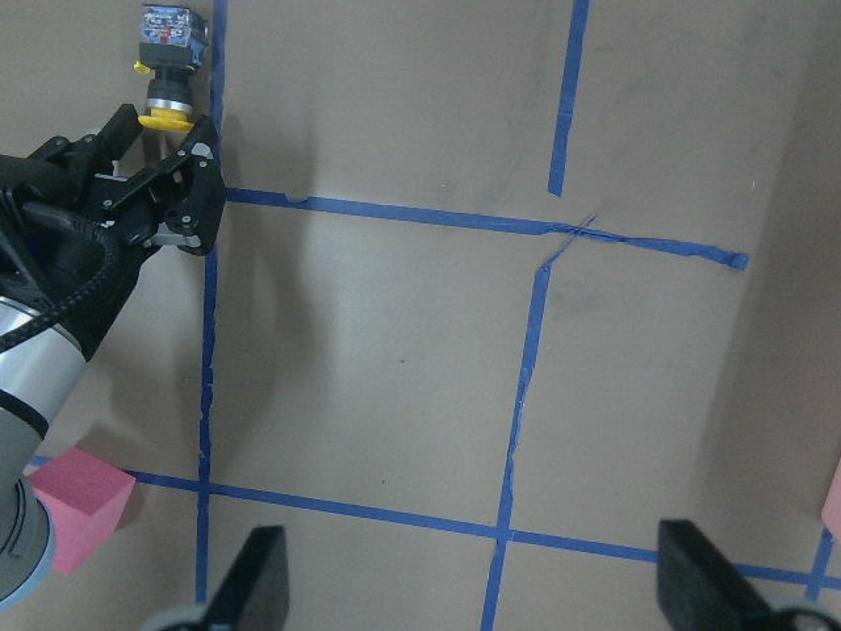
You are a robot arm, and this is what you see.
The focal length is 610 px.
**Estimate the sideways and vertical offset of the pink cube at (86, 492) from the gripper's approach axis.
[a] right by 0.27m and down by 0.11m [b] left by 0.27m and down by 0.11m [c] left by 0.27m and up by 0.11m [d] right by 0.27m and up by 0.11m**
b

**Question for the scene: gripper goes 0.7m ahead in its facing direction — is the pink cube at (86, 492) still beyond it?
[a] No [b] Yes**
a

